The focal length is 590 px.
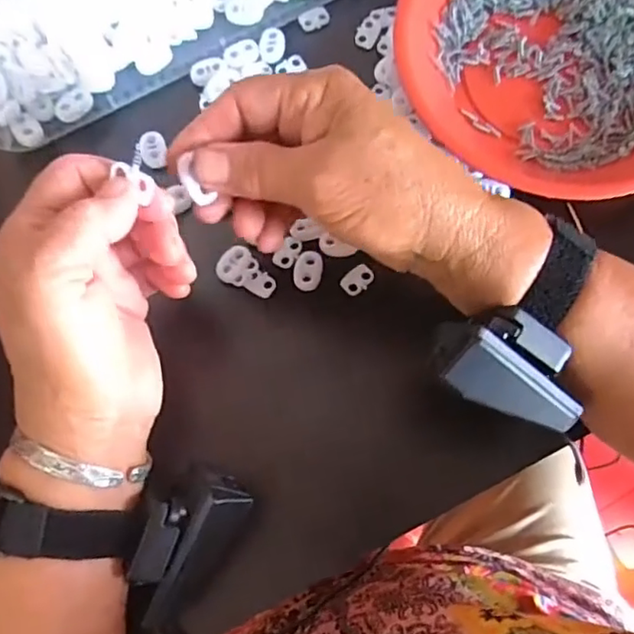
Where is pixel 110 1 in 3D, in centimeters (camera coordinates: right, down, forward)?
(-11.9, -18.0, 37.3)

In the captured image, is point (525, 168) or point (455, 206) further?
point (525, 168)

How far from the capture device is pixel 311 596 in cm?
36.6

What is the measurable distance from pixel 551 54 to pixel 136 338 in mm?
298

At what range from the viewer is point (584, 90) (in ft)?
1.192

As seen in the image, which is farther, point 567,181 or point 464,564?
point 464,564

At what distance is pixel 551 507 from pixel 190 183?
41.9 centimetres

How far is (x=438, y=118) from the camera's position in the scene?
1.150ft

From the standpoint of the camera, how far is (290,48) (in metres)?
0.389

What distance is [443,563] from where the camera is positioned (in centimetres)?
37.7

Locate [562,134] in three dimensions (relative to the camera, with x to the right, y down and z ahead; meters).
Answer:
(0.145, -0.106, 0.355)

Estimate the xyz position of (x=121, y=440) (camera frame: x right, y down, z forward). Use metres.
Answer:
(-0.081, 0.052, 0.246)

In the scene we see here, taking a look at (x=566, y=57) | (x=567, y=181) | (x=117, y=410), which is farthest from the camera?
(x=566, y=57)

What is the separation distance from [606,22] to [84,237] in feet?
1.084

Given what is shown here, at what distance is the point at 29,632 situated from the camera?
228mm

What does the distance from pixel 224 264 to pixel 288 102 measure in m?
0.105

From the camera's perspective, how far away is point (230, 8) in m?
0.381

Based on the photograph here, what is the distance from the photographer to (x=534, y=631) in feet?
0.823

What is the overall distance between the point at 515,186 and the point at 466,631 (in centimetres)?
23.8

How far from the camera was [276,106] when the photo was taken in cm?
26.2

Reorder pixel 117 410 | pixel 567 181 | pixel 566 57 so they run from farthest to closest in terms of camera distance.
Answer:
1. pixel 566 57
2. pixel 567 181
3. pixel 117 410

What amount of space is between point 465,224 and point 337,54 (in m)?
0.195
